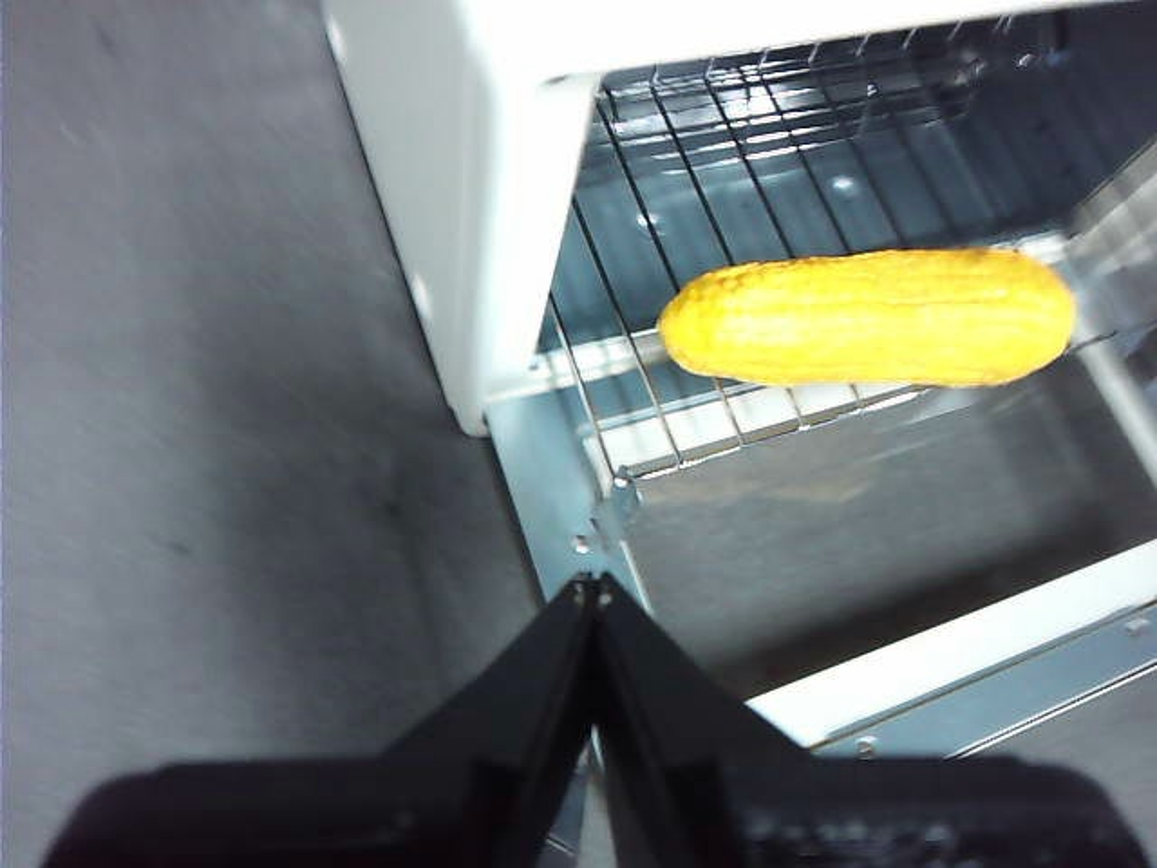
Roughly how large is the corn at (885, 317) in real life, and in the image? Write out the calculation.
Real span ~ 13.1 cm
Edge pixels: (660, 317), (1072, 317)
Apparent span = 1072 - 660 = 412 px
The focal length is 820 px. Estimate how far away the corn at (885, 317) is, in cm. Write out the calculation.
Distance = focal length * real span / apparent span = 820 * 13.1 / 412 = 26.1 cm
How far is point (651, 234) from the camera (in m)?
0.364
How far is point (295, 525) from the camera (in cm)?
30.7
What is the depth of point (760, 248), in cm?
37.3
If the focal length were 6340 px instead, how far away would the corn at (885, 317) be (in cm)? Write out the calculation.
Distance = focal length * real span / apparent span = 6340 * 13.1 / 412 = 201.6 cm
